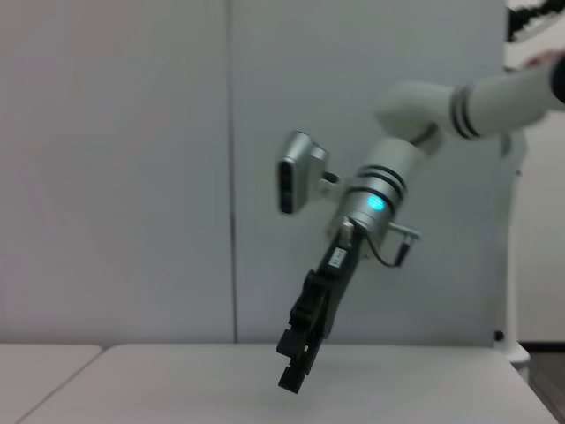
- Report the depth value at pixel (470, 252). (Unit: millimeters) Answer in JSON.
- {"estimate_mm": 801}
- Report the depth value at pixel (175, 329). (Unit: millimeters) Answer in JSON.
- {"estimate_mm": 868}
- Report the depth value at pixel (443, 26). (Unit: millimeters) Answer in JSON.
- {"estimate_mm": 770}
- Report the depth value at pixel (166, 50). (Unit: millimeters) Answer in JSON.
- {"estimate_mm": 815}
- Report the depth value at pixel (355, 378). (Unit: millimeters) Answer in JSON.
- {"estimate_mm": 702}
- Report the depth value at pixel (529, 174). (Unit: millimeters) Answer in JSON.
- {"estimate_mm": 2379}
